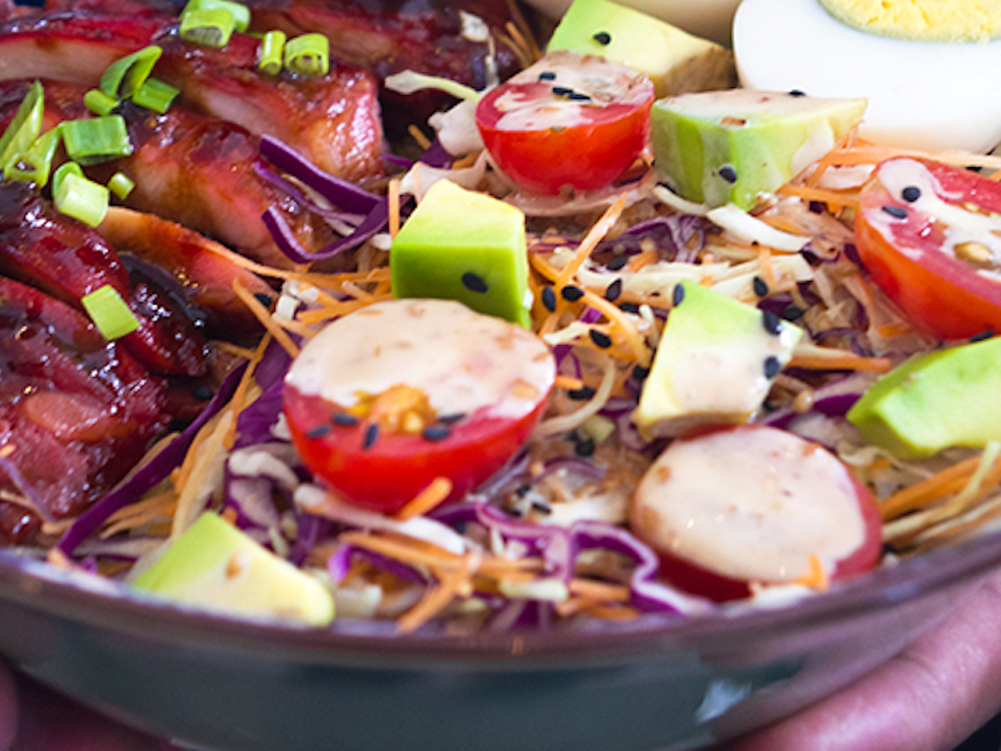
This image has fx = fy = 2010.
Q: What length does the diced avocado near [743, 142] have in centimetres? Answer in a sentence.
A: It's about 2.7 cm long.
Q: Out of the grilled chicken slice near [185, 67] and the cherry tomato half near [997, 265], which one is the farther away? Answer in a sentence.
A: That would be the grilled chicken slice.
Q: How far is the diced avocado near [743, 142] to the cherry tomato half near [997, 265] in centimetres? Answer in a sentence.
A: They're about 3.5 cm apart.
